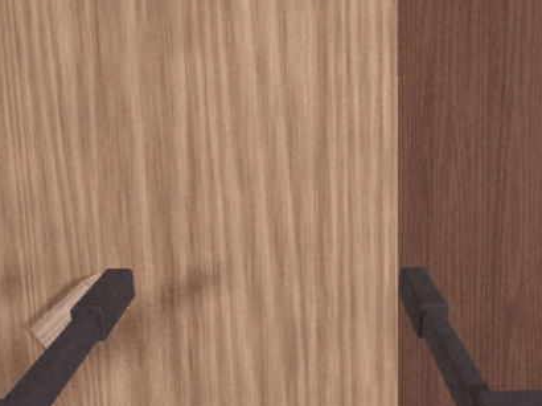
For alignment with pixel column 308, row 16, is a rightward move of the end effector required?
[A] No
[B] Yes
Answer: [B]
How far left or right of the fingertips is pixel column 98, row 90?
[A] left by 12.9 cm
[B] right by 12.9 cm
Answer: [A]
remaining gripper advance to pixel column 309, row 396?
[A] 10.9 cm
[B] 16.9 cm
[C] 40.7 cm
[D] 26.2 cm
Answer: [A]
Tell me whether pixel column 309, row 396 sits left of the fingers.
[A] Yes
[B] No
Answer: [B]
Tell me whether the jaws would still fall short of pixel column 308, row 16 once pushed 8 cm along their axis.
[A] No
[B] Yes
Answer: [B]
